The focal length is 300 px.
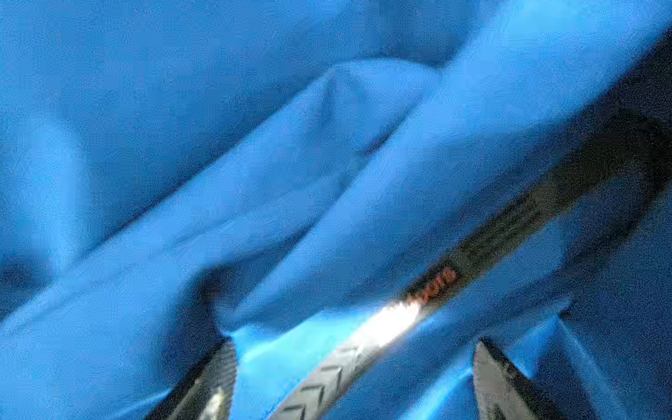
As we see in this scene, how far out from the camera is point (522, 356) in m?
0.10

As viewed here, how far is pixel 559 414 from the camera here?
0.212 ft

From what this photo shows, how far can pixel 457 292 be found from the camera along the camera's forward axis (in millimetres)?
94

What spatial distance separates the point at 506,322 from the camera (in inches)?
3.90

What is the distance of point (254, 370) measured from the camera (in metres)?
0.10

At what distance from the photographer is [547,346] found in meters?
0.10

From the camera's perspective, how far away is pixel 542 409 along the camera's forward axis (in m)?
0.07

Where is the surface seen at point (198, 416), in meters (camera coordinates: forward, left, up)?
(0.071, 0.030, -0.042)

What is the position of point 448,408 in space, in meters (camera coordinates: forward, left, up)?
(0.108, -0.039, -0.063)

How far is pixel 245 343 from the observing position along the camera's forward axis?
9.3 cm

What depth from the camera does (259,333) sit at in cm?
9.3
